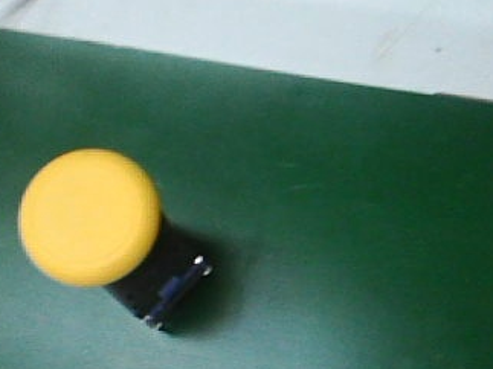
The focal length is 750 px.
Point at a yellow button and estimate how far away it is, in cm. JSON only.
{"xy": [90, 203], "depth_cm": 18.8}
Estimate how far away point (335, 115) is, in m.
0.273
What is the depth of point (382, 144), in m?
0.269
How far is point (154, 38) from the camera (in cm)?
36.9
